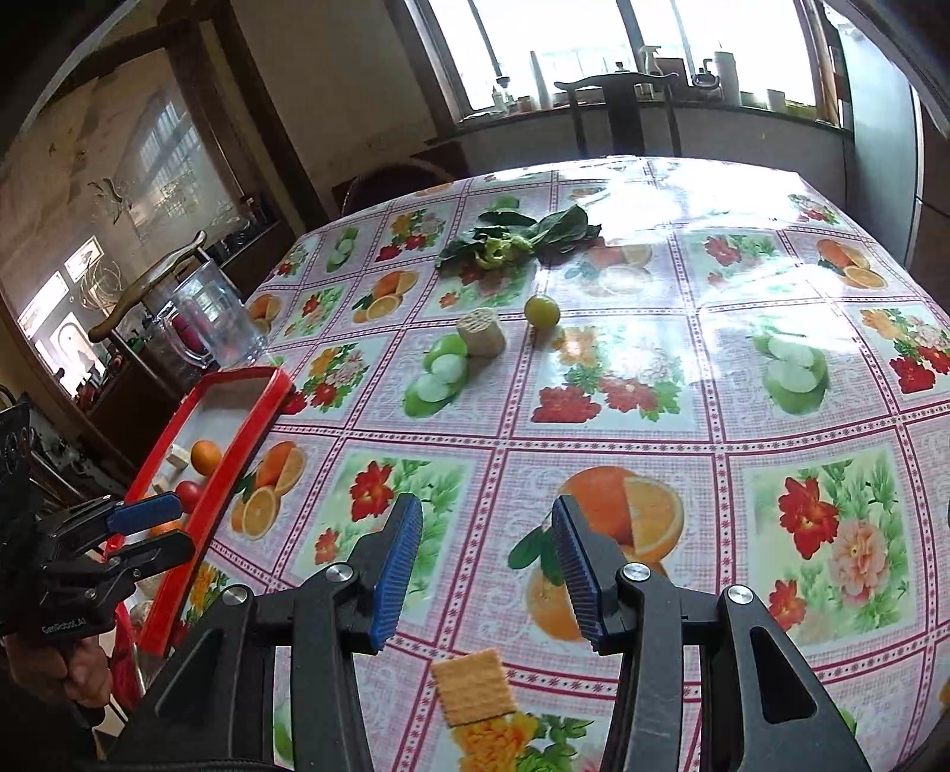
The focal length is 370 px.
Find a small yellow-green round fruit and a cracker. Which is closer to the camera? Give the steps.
Small yellow-green round fruit: at (542, 312), depth ≈ 26.0 cm
Cracker: at (473, 687), depth ≈ 12.7 cm
Depths: 12.7 < 26.0
Closer to the camera: cracker
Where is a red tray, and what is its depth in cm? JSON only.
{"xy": [202, 521], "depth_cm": 22.0}
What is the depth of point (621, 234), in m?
0.315
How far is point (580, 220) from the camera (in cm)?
32.2
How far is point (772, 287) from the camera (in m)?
0.216
